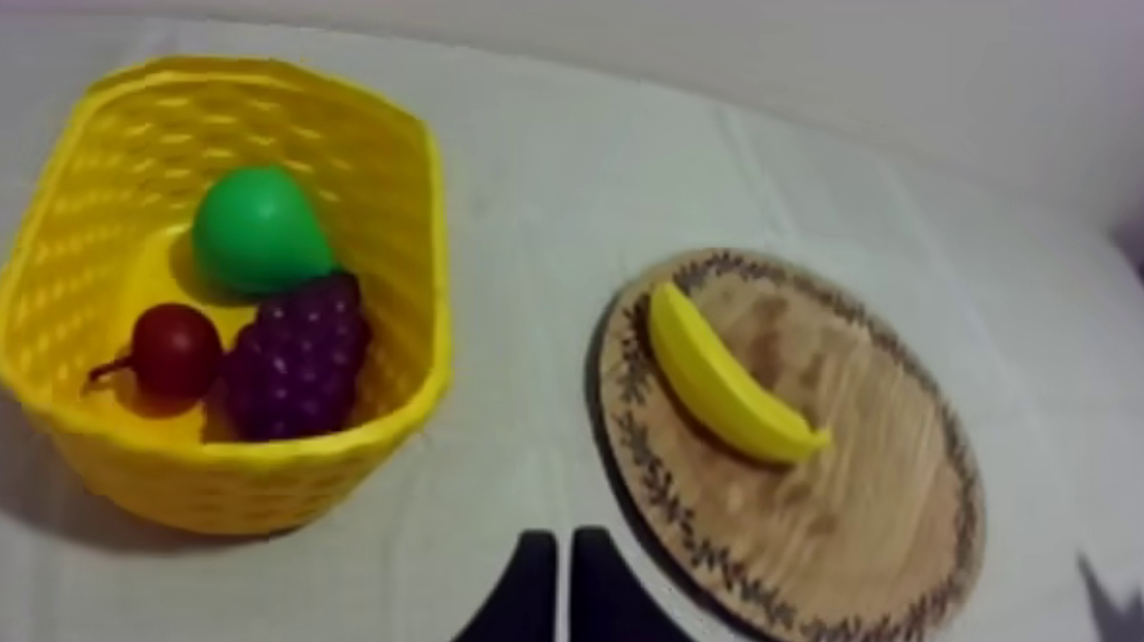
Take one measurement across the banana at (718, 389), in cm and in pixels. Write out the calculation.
Real size: about 4.1 cm
Endpoints: (693, 416), (742, 366)
Apparent size = sqrt((742 - 693)^2 + (416 - 366)^2) = 70 px
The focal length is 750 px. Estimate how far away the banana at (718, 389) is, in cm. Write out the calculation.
Depth = focal length * real size / apparent size = 750 * 4.1 / 70 = 43.9 cm
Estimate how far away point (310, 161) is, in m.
0.389
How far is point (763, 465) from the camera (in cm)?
42.7
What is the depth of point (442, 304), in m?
0.306
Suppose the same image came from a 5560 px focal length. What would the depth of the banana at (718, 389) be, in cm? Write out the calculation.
Depth = focal length * real size / apparent size = 5560 * 4.1 / 70 = 325.7 cm
